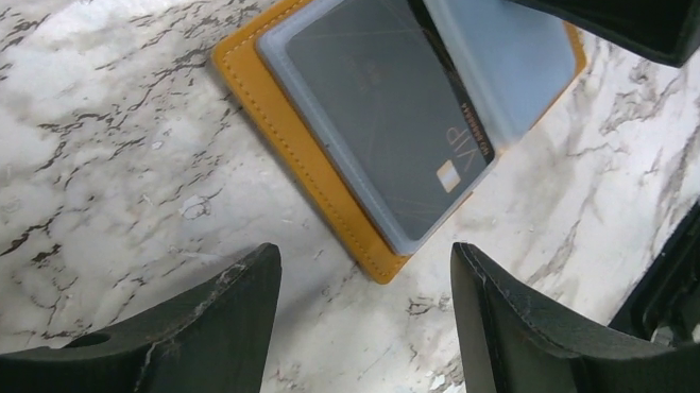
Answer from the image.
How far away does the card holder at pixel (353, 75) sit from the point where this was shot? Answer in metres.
0.153

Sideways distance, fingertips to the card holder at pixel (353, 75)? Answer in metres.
left: 0.005

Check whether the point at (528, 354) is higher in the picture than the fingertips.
no

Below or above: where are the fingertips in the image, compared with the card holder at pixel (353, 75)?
below

